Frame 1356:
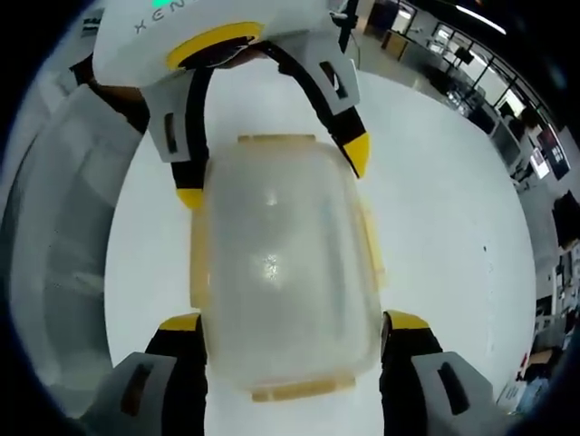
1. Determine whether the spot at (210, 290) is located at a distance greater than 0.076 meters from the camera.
Yes.
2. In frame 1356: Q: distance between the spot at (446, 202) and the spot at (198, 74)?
0.349 meters.
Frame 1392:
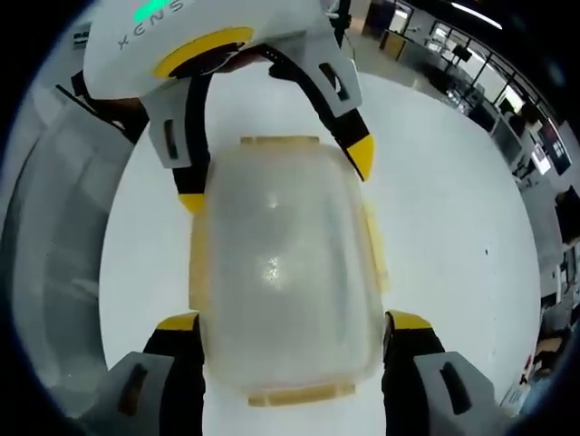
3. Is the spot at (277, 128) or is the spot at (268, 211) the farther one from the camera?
The spot at (277, 128).
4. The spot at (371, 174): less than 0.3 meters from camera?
Yes.
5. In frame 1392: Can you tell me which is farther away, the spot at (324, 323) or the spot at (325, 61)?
The spot at (324, 323).
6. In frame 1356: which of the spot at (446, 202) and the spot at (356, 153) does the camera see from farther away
The spot at (446, 202).
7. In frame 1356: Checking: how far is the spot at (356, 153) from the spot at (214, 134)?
0.195 meters.
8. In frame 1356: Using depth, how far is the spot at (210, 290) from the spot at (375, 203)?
0.196 meters.
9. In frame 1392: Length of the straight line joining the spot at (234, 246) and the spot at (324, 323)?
0.100 meters.
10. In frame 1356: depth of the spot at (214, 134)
0.226 meters.
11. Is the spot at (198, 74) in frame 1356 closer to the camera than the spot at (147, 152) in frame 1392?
Yes.
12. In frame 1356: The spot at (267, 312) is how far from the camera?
0.134 meters.
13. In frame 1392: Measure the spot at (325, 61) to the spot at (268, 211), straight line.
0.129 meters.
